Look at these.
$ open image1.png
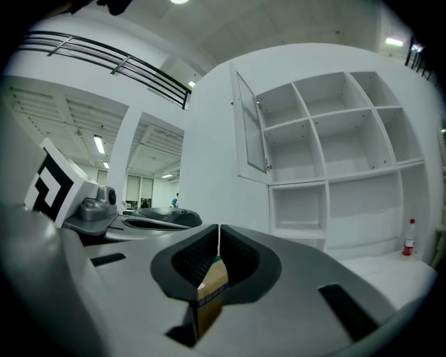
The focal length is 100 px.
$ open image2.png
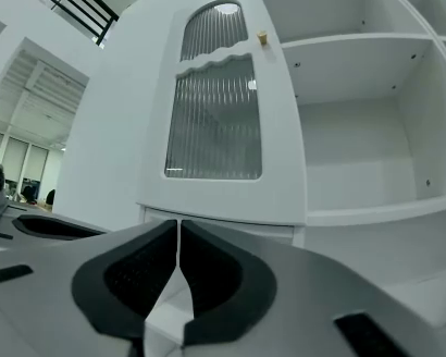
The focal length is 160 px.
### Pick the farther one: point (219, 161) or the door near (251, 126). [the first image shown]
Point (219, 161).

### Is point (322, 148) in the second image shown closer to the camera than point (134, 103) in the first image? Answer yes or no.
Yes.

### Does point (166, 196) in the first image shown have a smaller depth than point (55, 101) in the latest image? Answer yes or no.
No.

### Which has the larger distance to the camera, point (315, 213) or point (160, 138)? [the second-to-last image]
Point (160, 138).

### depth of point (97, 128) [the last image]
Around 84.5cm.

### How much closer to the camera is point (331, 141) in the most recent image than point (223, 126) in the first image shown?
70.7cm.

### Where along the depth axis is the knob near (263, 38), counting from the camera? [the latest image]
Around 24.7cm.

